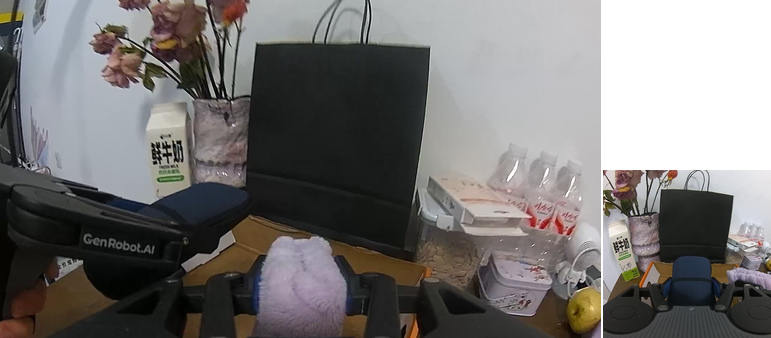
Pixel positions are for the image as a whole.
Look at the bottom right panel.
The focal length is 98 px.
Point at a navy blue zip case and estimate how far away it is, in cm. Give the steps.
Location: (691, 271)
Edges: (671, 281), (712, 280)
Span in pixels = sqrt((712 - 671)**2 + (281 - 280)**2) = 41 px
True span ~ 5.6 cm
Distance = focal length * true span / span in pixels = 98 * 5.6 / 41 = 13.4 cm
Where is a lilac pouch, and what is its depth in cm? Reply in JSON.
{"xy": [751, 277], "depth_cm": 12.9}
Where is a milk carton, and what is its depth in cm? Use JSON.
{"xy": [621, 250], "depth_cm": 27.0}
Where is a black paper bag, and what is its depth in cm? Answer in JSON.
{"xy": [696, 225], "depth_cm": 32.1}
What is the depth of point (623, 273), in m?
0.30
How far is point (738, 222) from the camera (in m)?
0.44
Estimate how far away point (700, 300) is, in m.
0.11
